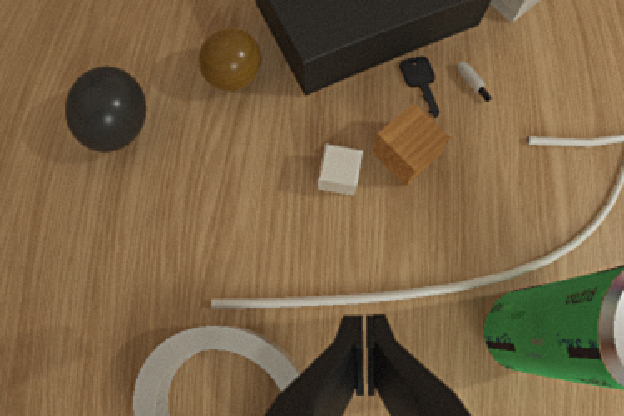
Please report the up or down distance, in the wrist camera image, between the gripper's pointing line and the cube at [340, 170].
[A] up by 4.3 cm
[B] down by 4.3 cm
=> A
The block at [410, 143], left of the hand or right of it?
[A] left
[B] right
=> B
In the image from the wrist camera, what shift lines the gripper up on the ball at [230, 59]?
[A] right by 8.2 cm / up by 11.1 cm
[B] right by 8.2 cm / down by 11.1 cm
[C] left by 8.2 cm / up by 11.1 cm
[D] left by 8.2 cm / down by 11.1 cm
=> C
Determine whether the gripper is lined up with the can to a tolerance of 4 cm.
[A] No
[B] Yes
=> A
Estimate the straight-line distance from the gripper tips to the ball at [105, 108].
[A] 20.1 cm
[B] 11.8 cm
=> A
need to line up on the roll of tape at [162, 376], how much each way
[A] left by 11.1 cm / down by 6.8 cm
[B] left by 11.1 cm / up by 6.8 cm
[C] right by 11.1 cm / down by 6.8 cm
[D] right by 11.1 cm / up by 6.8 cm
=> A
what sideways move puts the gripper in line with the key?
[A] left by 4.1 cm
[B] right by 4.1 cm
=> B
